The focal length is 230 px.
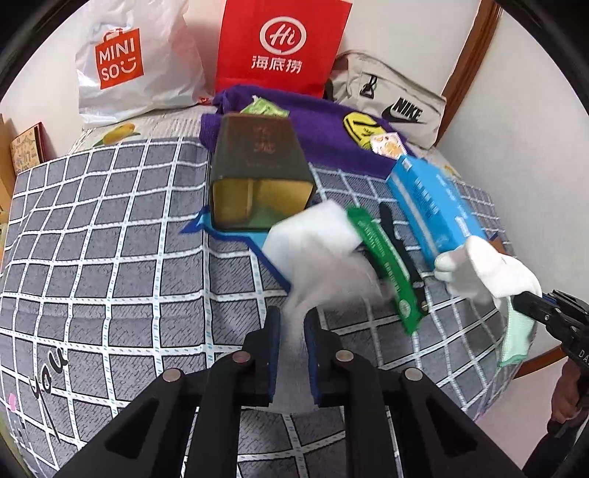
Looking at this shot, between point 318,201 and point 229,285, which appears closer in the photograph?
point 229,285

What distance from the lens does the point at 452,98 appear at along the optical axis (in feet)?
1.594

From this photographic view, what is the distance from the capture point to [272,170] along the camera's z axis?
0.158 meters

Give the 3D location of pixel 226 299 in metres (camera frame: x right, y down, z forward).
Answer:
(-0.047, 0.032, 0.159)

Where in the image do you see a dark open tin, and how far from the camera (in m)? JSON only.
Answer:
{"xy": [260, 173], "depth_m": 0.154}

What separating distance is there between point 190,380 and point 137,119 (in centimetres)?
42.3

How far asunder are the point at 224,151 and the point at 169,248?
0.091 metres

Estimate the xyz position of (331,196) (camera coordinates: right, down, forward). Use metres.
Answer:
(0.047, -0.068, 0.250)

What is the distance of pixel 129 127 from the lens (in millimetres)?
259

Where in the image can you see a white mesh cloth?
(324, 279)

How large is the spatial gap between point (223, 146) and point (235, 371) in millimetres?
166

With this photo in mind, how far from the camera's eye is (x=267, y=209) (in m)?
0.181

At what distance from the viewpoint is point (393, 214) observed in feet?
0.881

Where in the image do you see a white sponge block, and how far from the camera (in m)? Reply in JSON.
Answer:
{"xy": [313, 232], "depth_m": 0.168}

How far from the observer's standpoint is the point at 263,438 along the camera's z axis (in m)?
0.107

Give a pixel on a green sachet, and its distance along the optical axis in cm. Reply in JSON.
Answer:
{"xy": [385, 265], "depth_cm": 18.5}

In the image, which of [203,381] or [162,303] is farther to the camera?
[162,303]

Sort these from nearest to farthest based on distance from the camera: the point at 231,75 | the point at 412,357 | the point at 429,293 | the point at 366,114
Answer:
the point at 412,357 → the point at 429,293 → the point at 231,75 → the point at 366,114

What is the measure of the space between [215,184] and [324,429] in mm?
189

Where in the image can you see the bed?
(92,228)

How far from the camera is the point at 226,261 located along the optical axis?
0.180 meters

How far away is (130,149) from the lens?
204mm
